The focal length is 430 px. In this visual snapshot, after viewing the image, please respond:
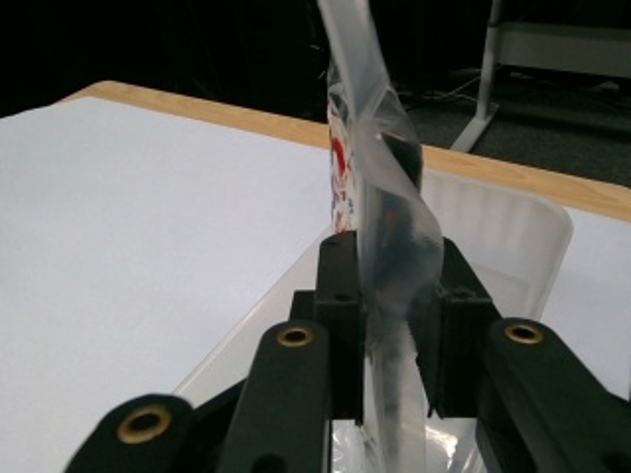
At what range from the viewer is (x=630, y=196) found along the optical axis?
0.379 meters

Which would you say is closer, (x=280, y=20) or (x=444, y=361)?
(x=444, y=361)

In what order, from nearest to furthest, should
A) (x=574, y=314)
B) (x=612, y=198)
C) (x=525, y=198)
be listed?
(x=525, y=198)
(x=574, y=314)
(x=612, y=198)

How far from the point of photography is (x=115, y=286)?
13.99 inches

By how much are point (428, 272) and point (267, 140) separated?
43.4 cm

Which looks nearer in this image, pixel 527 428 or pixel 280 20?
pixel 527 428

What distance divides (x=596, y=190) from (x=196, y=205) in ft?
1.260

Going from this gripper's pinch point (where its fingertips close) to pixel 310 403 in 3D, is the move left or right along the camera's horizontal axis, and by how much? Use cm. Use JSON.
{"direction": "left", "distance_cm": 1.8}

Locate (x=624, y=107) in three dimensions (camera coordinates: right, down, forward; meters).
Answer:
(1.252, -0.525, 1.635)

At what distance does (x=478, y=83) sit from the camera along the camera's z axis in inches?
71.80

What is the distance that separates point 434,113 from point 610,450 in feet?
6.233

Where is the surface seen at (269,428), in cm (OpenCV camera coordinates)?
(-0.5, 2.3, 5.2)

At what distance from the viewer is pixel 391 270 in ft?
0.262

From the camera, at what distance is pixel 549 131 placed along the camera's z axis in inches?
62.11

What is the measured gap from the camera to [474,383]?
7.6 cm

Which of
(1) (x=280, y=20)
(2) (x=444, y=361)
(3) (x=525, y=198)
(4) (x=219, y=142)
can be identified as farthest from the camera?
(1) (x=280, y=20)

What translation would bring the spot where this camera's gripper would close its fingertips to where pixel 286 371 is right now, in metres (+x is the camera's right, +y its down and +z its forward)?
(-0.022, 0.013, -0.049)

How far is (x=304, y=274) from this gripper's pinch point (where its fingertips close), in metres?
0.227

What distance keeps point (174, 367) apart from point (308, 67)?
1.557 meters

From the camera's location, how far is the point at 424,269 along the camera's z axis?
0.260 ft

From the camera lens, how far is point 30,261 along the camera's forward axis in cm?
39.2

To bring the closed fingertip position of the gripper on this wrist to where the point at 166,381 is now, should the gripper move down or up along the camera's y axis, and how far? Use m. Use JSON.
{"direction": "down", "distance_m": 0.087}

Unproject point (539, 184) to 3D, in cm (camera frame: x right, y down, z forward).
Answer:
(21.7, -5.1, 40.0)

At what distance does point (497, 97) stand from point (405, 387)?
199.0cm

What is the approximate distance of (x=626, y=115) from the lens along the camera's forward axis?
1.596 m

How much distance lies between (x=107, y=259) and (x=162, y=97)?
0.355 meters

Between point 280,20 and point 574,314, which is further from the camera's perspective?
point 280,20
